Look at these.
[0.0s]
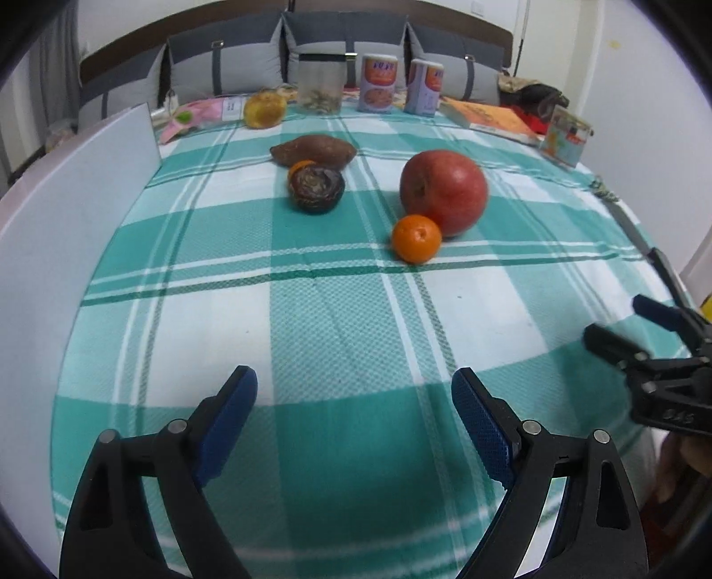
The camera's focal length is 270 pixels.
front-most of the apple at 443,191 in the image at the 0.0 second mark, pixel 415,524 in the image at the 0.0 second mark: Pixel 415,524 in the image at the 0.0 second mark.
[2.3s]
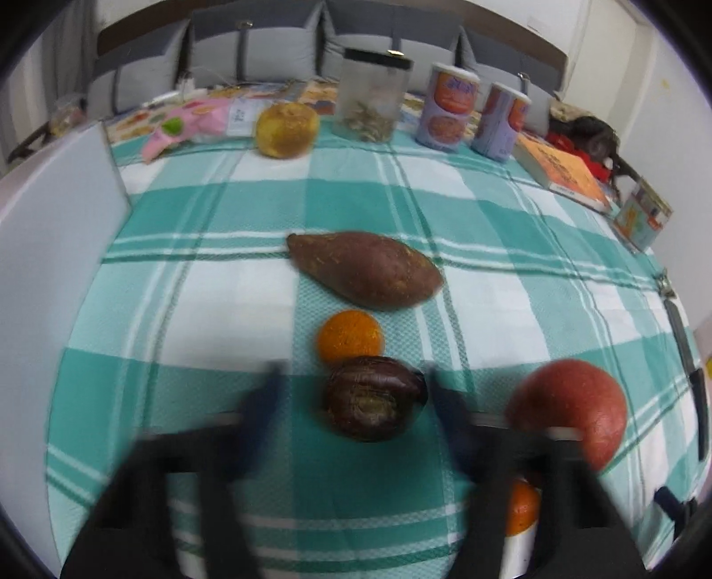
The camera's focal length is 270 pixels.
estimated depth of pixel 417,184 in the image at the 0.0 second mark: 7.2 in.
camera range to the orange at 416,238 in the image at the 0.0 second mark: 6.7 in.
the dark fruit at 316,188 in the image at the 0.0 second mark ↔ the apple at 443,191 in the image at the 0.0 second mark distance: 3.8 in.
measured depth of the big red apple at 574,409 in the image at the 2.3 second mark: 3.0 in.
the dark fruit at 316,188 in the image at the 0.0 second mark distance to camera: 7.9 in.
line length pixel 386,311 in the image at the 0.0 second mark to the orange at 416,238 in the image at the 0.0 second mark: 2.0 in.
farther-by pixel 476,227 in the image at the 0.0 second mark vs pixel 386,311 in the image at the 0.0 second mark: 2.5 in.
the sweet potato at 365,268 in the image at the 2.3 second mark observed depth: 5.4 in.
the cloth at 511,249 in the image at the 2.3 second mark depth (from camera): 8.4 in.
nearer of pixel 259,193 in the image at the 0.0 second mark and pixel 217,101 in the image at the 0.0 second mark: Pixel 259,193 in the image at the 0.0 second mark.
